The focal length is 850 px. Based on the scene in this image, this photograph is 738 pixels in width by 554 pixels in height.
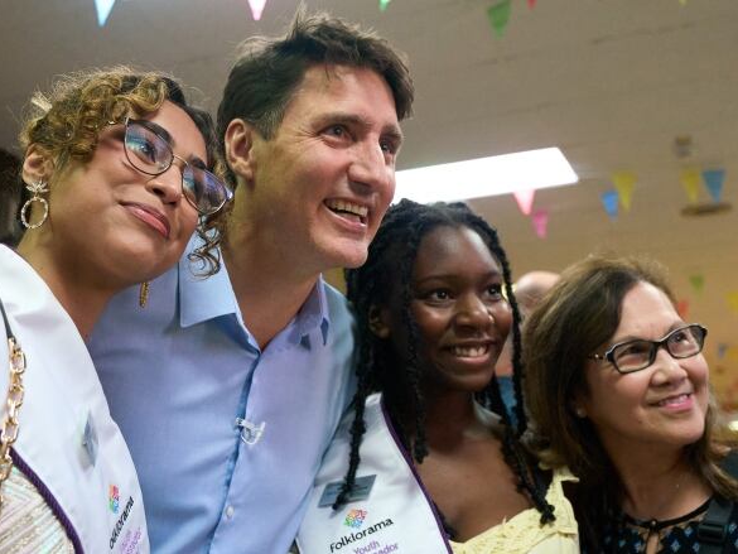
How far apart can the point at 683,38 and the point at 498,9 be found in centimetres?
99

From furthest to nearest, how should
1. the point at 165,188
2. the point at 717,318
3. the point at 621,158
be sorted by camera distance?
1. the point at 717,318
2. the point at 621,158
3. the point at 165,188

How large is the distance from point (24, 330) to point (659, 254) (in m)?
7.22

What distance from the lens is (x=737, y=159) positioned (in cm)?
559

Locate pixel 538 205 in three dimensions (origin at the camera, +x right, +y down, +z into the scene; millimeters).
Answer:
(1253, -535, 6406)

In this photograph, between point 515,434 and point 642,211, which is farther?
point 642,211

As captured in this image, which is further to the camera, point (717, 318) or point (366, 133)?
point (717, 318)

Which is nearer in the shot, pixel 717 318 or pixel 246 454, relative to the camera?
pixel 246 454

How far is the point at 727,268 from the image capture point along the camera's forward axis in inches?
318

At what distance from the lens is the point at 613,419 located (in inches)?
68.0

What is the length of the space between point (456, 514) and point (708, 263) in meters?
6.90

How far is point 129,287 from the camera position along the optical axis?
1.41m

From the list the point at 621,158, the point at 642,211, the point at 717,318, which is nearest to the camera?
the point at 621,158

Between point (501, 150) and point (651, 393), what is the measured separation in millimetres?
3847

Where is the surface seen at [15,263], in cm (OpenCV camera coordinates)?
(-47, -2, 111)

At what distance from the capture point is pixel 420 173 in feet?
18.9

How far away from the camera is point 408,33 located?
3.96 metres

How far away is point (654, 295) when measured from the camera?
180cm

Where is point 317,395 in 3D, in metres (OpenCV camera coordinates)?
(-0.11, 0.25, 1.76)

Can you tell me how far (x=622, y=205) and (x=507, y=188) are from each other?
94 cm

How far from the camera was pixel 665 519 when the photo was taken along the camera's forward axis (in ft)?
5.40

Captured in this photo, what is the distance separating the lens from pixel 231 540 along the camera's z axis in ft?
4.96

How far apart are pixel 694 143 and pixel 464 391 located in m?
4.03
